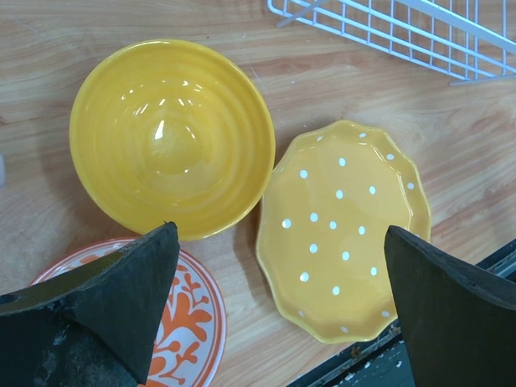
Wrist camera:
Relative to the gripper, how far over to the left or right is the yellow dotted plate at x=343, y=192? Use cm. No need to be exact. right by 6cm
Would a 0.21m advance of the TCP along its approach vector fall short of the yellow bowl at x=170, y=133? nope
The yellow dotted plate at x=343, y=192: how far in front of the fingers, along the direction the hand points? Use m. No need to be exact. 0.13m
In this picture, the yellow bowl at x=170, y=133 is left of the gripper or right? left
